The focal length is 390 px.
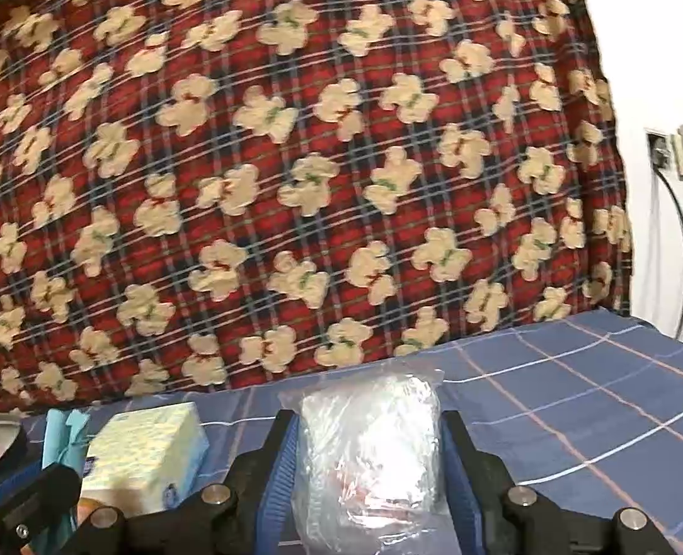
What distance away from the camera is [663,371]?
0.29m

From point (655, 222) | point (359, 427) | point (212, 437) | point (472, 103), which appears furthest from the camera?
point (655, 222)

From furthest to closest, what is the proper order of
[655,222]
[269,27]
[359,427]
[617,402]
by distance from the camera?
[655,222] → [269,27] → [617,402] → [359,427]

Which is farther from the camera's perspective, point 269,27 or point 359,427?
point 269,27

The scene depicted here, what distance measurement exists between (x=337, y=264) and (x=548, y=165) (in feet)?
1.11

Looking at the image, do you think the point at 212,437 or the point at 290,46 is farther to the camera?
the point at 290,46

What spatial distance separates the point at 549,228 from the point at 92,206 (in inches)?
24.17

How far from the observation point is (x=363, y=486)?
96mm

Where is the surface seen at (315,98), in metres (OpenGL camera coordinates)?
(-0.034, 0.222, -0.442)

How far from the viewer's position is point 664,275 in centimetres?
54.5

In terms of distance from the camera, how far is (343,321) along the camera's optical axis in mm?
497

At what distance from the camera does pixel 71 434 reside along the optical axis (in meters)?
0.12

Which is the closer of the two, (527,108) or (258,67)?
(258,67)

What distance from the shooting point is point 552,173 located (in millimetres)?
490

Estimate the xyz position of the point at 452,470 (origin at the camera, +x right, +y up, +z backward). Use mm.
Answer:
(29, -50, -89)

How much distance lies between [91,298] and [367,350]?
0.38 m

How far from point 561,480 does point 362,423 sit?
7.90 inches

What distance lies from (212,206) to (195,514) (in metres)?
0.42

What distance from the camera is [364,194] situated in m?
0.48

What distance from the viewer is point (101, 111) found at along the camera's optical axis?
15.43 inches

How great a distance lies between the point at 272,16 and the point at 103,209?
0.31m

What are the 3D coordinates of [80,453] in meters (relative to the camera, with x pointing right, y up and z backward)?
(-0.112, -0.069, -0.123)

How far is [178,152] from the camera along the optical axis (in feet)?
1.37
